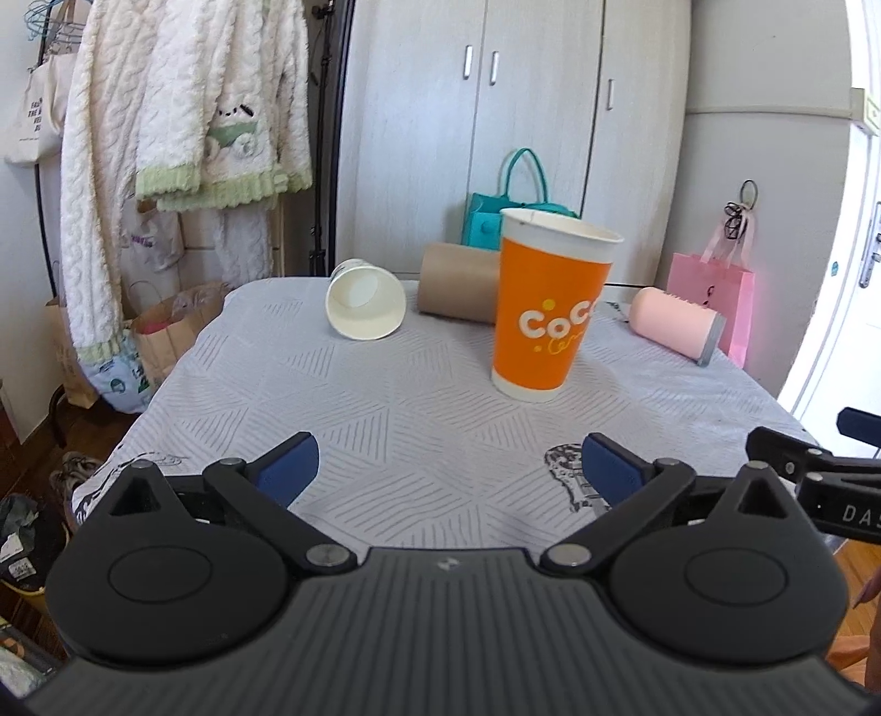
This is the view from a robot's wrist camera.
Input: Were the orange cup located at (555, 259) and the white cup located at (365, 302) swapped, would the camera then see the white cup located at (365, 302) to the right or left of the orange cup located at (555, 259)?
Output: Right.
Input: Which arrow key, right or left, moves a cursor on this image from the orange cup located at (555, 259) toward the white cup located at (365, 302)?
Output: Left.
